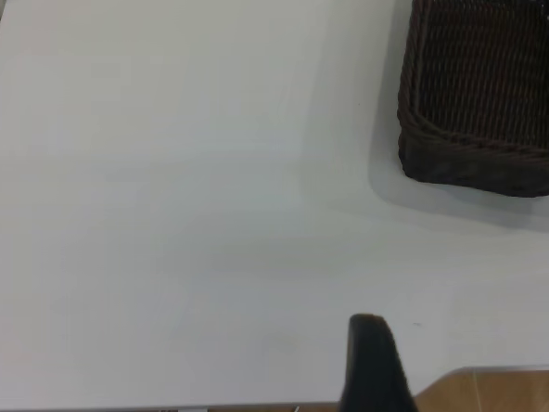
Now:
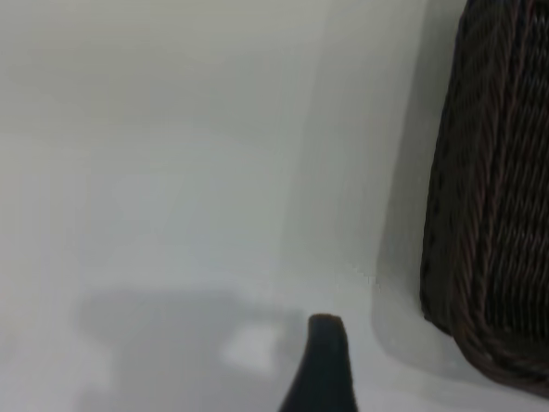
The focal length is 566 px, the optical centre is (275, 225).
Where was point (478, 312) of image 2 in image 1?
[414, 109]
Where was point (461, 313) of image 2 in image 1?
[404, 113]
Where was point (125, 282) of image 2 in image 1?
[199, 165]
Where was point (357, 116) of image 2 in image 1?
[349, 62]
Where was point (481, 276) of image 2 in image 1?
[415, 91]
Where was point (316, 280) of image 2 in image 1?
[327, 159]
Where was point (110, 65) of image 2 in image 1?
[188, 47]
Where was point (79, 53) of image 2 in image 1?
[169, 42]
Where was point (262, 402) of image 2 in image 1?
[294, 232]
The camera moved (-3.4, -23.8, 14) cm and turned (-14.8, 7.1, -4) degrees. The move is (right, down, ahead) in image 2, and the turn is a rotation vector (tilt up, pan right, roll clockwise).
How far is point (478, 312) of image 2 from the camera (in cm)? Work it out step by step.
Match in image 1: (414, 109)
Lens distortion: small
Corrected for the turn = (414, 109) rotated by (14.8, -7.1, 4) degrees = (364, -42)
Shift in y = -42 - 312 = -354 px
Pixels from centre = -42 - 225 = -267 px
Depth = (focal length · move down - pixels from centre · move ahead) / shift = (566 · (-23.8) - (-267) · 14) / (-354) = (-13470.8 - (-3738)) / (-354) = -9732.8 / (-354) = 27.5 cm
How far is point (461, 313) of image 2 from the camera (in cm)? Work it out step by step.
Match in image 1: (404, 113)
Lens distortion: small
Corrected for the turn = (404, 113) rotated by (14.8, -7.1, 4) degrees = (353, -39)
Shift in y = -39 - 313 = -352 px
Pixels from centre = -39 - 225 = -264 px
Depth = (focal length · move down - pixels from centre · move ahead) / shift = (566 · (-23.8) - (-264) · 14) / (-352) = (-13470.8 - (-3696)) / (-352) = -9774.8 / (-352) = 27.8 cm
